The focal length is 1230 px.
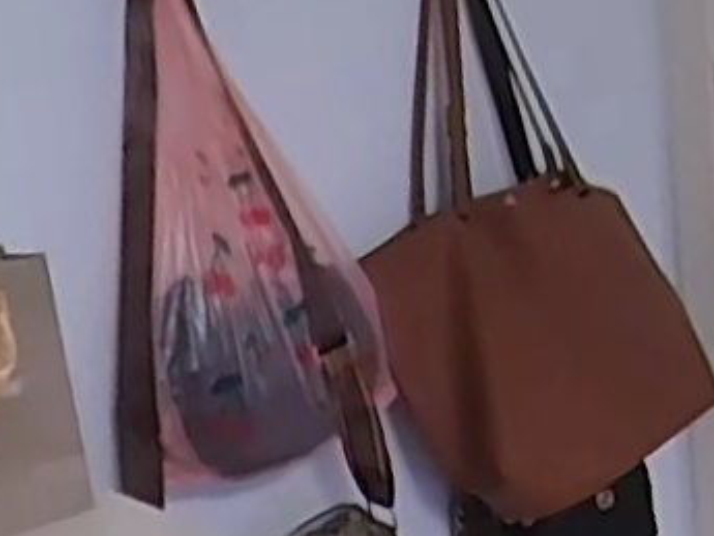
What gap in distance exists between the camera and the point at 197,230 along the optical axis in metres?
1.029

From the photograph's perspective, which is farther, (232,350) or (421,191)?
(421,191)

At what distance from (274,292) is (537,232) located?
351 millimetres

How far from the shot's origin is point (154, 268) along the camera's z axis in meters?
1.017

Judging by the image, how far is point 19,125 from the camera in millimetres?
1142

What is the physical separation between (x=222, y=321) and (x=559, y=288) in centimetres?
39.3

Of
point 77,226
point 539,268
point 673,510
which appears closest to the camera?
point 77,226

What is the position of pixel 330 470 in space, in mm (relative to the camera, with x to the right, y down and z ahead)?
(-28, 208, 1257)

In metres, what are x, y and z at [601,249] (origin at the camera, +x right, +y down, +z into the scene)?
(0.260, -0.020, 1.299)

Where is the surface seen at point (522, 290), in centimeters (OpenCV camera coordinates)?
(16.7, 2.3, 123.4)

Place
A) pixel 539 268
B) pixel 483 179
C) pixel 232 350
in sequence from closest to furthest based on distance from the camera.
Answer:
pixel 232 350
pixel 539 268
pixel 483 179

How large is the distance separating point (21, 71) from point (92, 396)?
0.297m

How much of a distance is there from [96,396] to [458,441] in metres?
0.344

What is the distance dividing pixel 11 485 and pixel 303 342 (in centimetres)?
36.4

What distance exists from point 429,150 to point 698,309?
0.488 m

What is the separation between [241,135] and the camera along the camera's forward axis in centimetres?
107.2

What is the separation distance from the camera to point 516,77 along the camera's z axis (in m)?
1.371

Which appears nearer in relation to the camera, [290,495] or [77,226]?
[77,226]

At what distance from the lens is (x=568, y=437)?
3.949ft

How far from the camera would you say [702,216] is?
155.8 cm

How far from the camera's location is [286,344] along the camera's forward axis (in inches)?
41.04

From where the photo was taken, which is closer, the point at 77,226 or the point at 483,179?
the point at 77,226

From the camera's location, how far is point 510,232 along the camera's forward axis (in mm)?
1263
